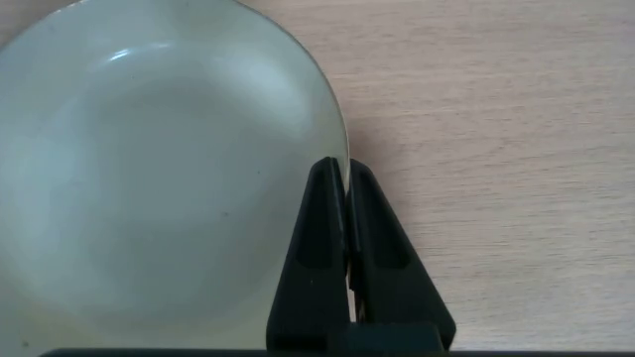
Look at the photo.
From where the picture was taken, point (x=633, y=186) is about 6.1 inches away.
